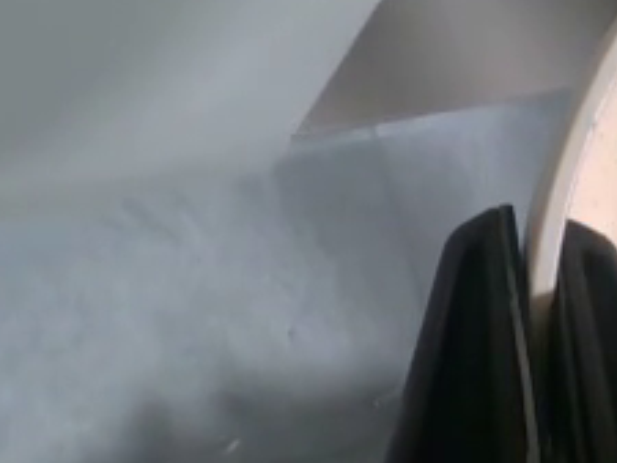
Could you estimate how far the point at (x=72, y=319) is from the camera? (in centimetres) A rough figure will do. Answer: It's about 71 centimetres away.
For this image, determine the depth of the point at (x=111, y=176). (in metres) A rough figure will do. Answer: 0.53 metres or so.
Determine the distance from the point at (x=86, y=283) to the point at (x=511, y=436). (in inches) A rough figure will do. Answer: Straight line: 26 inches.
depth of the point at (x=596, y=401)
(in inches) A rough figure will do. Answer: 3 inches from the camera.
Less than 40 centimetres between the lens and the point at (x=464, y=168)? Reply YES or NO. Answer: NO
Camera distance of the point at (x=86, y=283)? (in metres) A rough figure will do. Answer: Estimated at 0.72 metres.
